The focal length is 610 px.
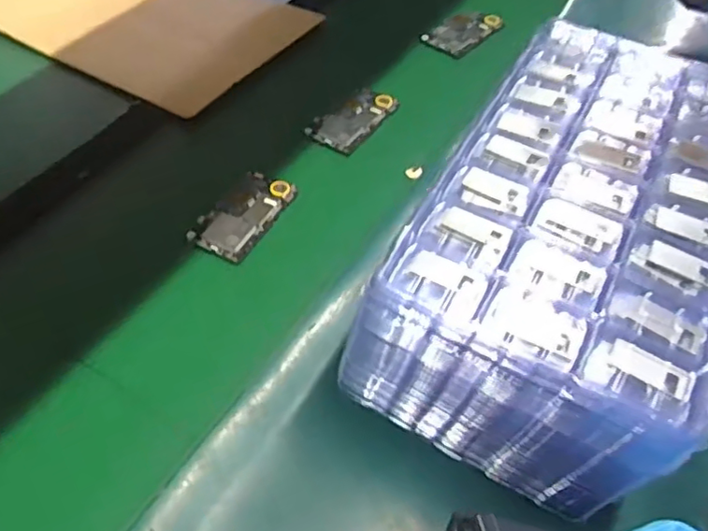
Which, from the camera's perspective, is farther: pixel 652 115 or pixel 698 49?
pixel 698 49

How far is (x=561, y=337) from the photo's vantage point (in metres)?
0.39

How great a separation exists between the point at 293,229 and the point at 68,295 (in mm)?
244

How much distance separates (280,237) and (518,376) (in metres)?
0.32

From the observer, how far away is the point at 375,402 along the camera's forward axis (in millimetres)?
479

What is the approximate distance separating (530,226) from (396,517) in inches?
9.11

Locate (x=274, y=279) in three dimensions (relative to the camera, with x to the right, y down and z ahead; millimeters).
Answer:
(-83, 16, 617)

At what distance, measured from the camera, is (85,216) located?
628mm

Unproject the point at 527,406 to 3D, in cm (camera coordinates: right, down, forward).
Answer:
(10.5, 8.8, 38.8)

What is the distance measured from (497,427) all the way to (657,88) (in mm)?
339

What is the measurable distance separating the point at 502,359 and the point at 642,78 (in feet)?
1.11

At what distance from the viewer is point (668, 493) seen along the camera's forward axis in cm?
47.0

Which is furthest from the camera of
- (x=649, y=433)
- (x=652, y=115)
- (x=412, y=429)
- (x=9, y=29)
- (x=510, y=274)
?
(x=9, y=29)

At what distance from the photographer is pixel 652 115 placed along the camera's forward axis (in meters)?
0.55

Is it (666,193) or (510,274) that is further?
(666,193)

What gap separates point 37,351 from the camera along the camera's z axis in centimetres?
58.0

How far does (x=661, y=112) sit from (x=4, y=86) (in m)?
0.75

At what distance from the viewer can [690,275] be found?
1.417 feet

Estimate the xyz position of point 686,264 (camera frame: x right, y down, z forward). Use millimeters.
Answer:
(218, 1, 437)

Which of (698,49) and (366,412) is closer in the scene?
(366,412)

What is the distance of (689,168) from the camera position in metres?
0.50

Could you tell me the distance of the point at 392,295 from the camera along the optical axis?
0.39 metres

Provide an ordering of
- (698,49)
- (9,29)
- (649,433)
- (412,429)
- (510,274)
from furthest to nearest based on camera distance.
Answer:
(698,49), (9,29), (412,429), (510,274), (649,433)
